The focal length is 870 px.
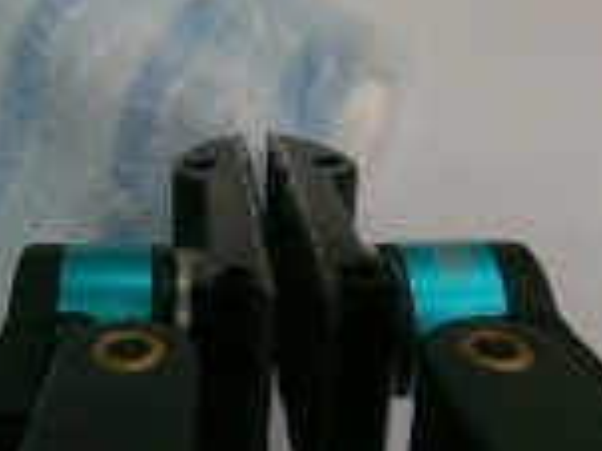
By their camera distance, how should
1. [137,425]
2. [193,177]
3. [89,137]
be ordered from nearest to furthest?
1. [137,425]
2. [193,177]
3. [89,137]

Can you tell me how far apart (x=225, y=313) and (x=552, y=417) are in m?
0.03

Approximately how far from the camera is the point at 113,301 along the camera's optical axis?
78mm

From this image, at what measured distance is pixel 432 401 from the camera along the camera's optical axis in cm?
7.1

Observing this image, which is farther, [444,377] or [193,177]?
[193,177]

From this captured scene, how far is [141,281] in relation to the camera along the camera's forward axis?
0.08 meters

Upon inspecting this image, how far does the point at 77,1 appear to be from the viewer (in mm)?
130

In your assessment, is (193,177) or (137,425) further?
(193,177)

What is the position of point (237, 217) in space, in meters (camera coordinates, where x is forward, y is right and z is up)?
(0.086, -0.007, 0.001)

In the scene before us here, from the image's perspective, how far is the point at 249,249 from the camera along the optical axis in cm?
8.1

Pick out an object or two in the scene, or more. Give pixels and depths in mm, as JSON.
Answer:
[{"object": "towel", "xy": [328, 97], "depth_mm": 132}]

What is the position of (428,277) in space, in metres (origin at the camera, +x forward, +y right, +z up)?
(0.081, 0.011, -0.005)

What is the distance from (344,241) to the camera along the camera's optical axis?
0.268 feet

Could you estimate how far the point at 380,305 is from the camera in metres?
0.08

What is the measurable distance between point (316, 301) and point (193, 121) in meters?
0.05

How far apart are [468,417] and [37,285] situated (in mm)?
40

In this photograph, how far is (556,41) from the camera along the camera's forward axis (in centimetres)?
14.4

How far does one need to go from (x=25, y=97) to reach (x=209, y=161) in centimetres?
4.2
